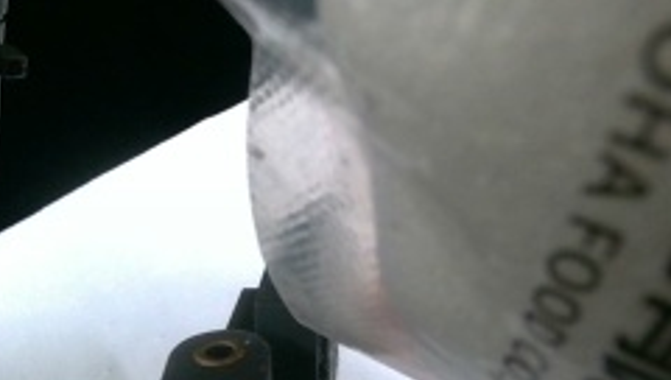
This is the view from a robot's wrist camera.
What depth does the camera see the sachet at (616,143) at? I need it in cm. 4.3
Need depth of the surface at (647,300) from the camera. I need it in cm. 4.7
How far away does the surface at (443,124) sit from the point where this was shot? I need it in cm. 5.2
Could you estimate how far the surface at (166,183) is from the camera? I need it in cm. 36.1
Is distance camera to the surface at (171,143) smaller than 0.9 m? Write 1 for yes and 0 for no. 1
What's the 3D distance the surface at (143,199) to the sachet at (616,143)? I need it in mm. 337
